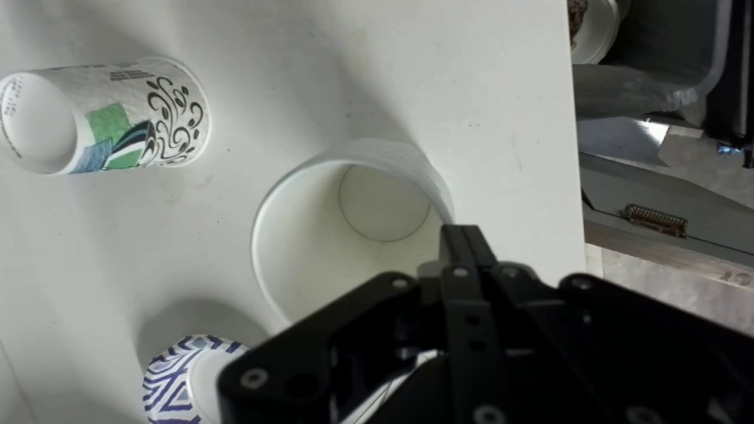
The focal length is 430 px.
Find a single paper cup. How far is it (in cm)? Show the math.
Position in the image: (127, 118)
Edges: (99, 64), (109, 170)
Span in the image = √((109 - 99)² + (170 - 64)²) = 106 px
Real span ≈ 6.8 cm
Distance = focal length · real span / span in the image = 430 · 6.8 / 106 = 27.6 cm
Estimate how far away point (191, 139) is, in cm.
33.7
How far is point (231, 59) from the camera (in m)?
0.334
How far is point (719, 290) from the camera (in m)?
1.152
